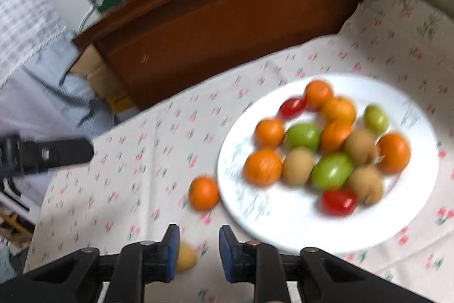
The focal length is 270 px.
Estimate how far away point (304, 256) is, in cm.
8.4
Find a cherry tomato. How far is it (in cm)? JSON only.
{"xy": [340, 203], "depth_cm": 16.6}
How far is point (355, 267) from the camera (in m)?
0.070
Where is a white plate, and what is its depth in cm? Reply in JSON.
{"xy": [280, 216], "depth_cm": 19.3}
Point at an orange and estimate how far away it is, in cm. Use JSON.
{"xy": [262, 167], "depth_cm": 20.7}
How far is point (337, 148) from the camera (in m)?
0.191
